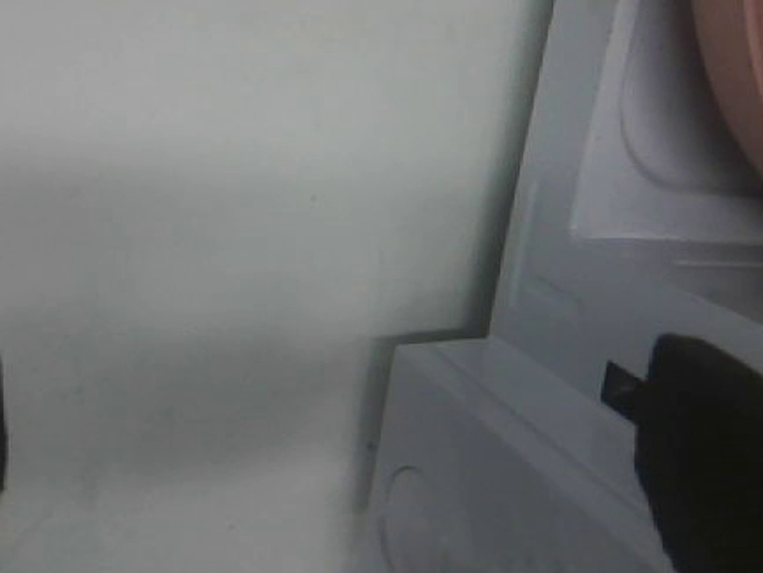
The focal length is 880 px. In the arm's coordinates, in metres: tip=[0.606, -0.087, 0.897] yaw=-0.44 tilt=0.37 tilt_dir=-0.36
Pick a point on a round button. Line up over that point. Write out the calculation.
Round button: at (413, 538)
Going straight down, the gripper lands at: (127, 125)
Offset right in the image: about 0.070 m
Offset up in the image: about -0.124 m
Image right, in the arm's axes = (cos(yaw), sin(yaw)) = (cos(-0.44), sin(-0.44)) = (0.905, -0.426)
Image up, in the arm's axes = (-sin(yaw), cos(yaw)) = (0.426, 0.905)
Move = offset right * image right + offset up * image up = 0.070 * (0.905, -0.426) + (-0.124) * (0.426, 0.905) = (0.011, -0.142) m
New position = tip + move = (0.606, -0.087) + (0.011, -0.142) = (0.617, -0.229) m
Length of the move = sqrt(0.011^2 + (-0.142)^2) = 0.142 m
Lined up to begin with (within 0.02 m)? 0.142 >= 0.02, so no
